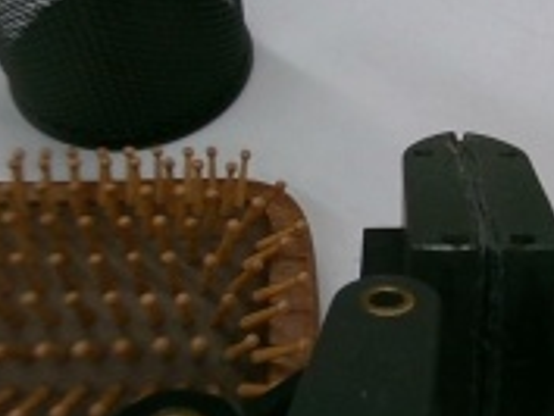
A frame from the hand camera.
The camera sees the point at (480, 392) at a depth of 8.1 centimetres.
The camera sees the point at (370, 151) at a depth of 22.5 centimetres.
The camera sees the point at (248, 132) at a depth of 23.2 centimetres.
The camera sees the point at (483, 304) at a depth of 7.8 centimetres.
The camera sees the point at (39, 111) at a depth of 22.7 centimetres.
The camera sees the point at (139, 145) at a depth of 23.1 centimetres.
